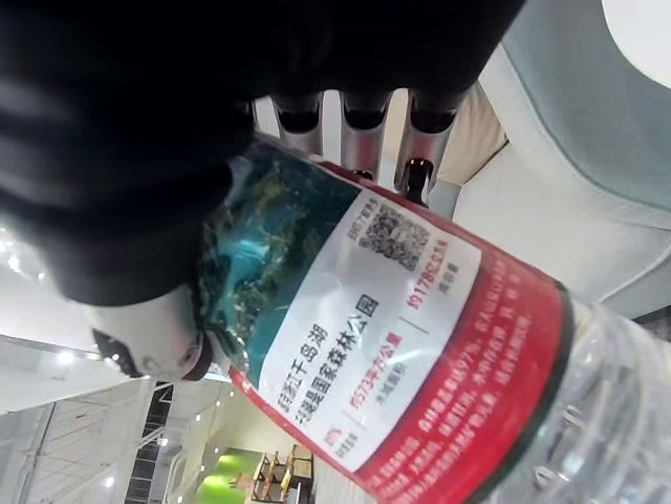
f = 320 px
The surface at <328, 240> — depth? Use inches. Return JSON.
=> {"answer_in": 2.8}
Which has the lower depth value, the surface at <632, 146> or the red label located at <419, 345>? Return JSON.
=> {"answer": "red label located at <419, 345>"}
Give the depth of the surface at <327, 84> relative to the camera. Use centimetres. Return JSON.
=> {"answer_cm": 6.6}
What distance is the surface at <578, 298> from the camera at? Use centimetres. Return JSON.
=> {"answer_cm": 7.6}
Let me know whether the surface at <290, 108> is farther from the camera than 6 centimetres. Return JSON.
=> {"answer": true}
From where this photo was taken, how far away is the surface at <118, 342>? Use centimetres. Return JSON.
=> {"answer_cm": 6.9}
